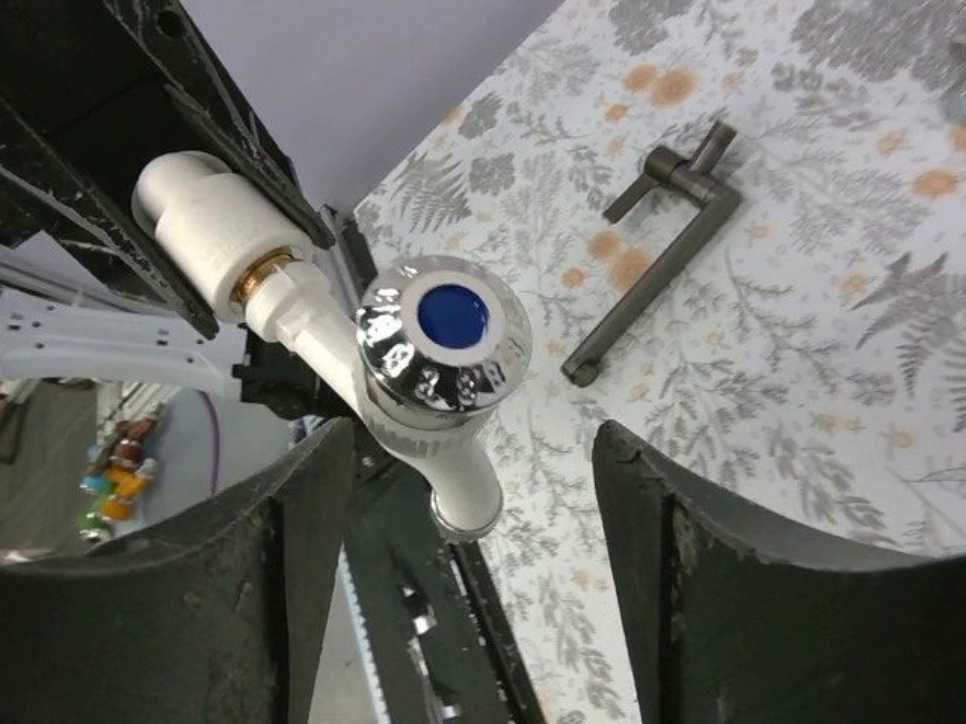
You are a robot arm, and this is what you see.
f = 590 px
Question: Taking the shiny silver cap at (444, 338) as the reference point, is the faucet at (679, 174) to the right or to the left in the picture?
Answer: right

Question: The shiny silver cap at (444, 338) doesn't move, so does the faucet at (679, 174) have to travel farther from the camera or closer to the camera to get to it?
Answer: closer

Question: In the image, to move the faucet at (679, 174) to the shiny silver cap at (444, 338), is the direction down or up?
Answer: down

